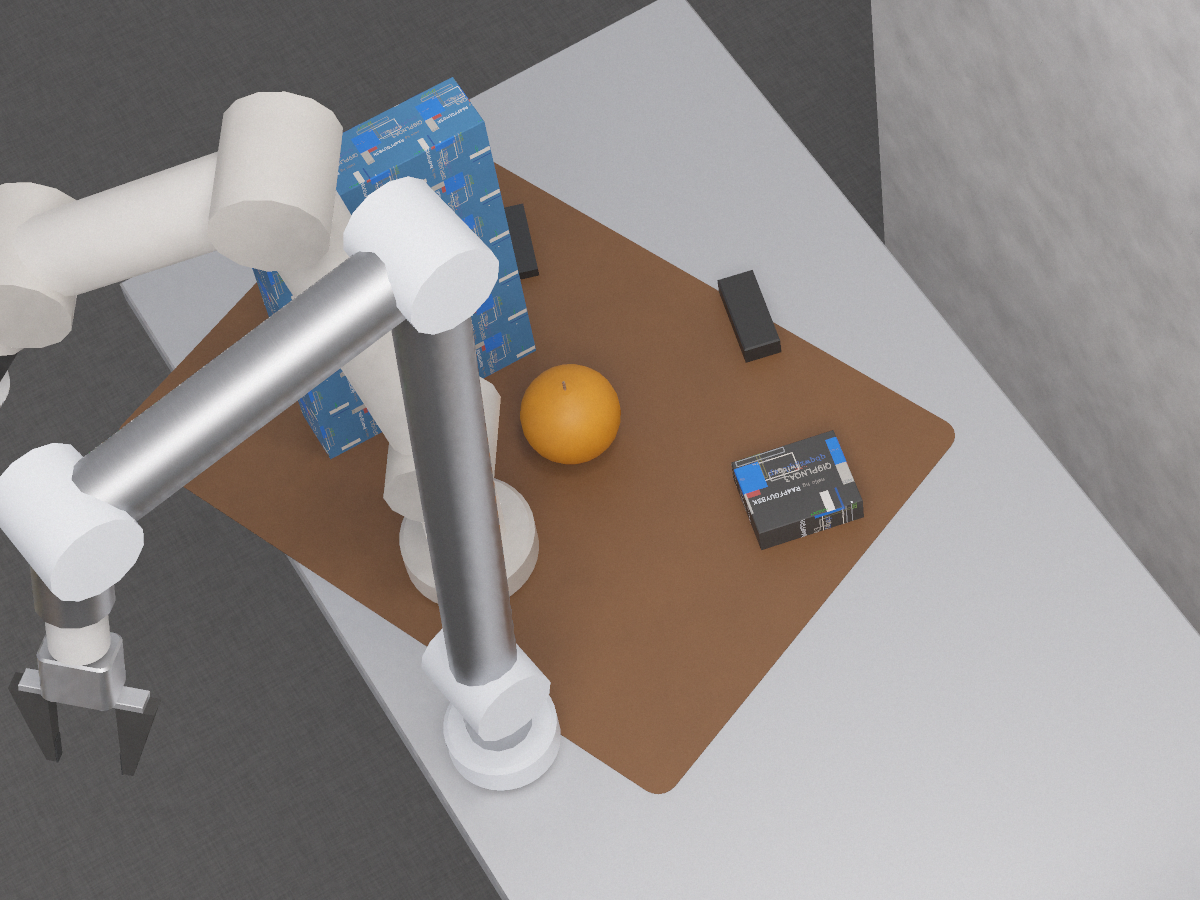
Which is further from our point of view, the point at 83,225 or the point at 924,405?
the point at 924,405

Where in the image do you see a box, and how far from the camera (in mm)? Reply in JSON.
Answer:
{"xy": [797, 490], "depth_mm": 2617}

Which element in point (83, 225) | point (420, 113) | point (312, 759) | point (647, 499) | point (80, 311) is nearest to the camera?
point (83, 225)

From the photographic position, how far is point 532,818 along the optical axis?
252.2 cm

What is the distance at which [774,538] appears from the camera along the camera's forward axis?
8.576 feet

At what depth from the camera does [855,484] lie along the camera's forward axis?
2615 mm

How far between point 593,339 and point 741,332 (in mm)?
129

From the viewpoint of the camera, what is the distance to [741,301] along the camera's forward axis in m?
2.729

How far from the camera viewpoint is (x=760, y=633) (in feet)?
8.479

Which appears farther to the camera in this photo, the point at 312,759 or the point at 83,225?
the point at 312,759

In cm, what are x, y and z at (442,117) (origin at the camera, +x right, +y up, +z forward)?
(-12.1, 25.5, 248.6)

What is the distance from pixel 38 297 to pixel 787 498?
63.5 cm

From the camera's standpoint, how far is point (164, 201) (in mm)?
2253

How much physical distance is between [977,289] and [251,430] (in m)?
1.397

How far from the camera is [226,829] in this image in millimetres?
3540

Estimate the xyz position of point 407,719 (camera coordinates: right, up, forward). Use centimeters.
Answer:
(-15.3, -21.4, 257.9)

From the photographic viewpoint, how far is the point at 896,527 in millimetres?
2623

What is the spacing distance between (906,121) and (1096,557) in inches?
29.79
